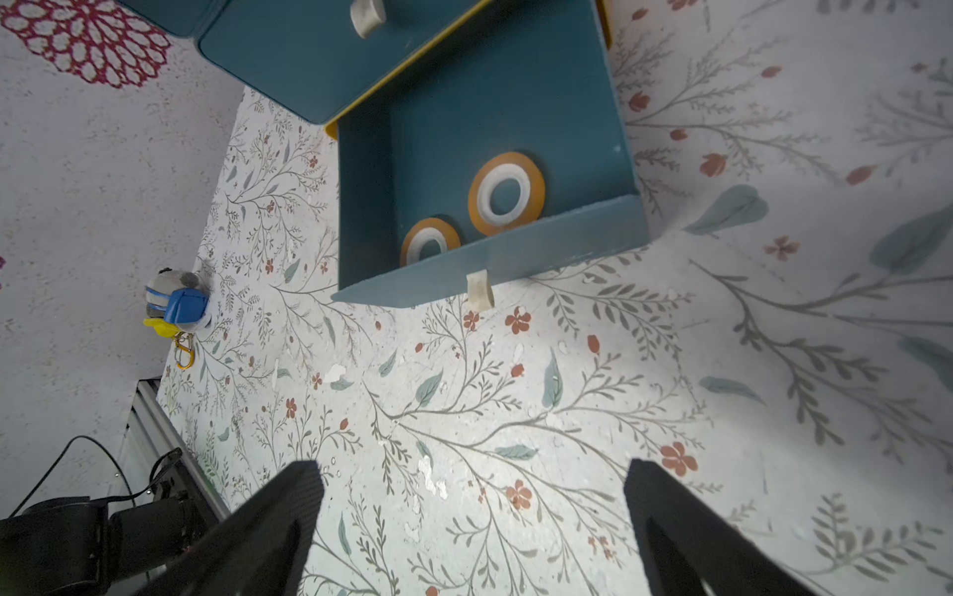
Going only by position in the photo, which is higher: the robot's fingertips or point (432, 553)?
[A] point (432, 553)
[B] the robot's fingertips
B
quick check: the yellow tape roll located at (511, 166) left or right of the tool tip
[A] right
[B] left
A
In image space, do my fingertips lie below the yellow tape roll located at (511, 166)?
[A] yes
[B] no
A
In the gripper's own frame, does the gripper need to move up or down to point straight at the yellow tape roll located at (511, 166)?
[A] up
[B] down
A
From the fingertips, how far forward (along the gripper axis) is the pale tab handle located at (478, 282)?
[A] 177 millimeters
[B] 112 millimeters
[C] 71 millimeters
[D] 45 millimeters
B
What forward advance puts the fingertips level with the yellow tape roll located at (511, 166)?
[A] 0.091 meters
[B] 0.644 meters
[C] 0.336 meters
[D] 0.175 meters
D
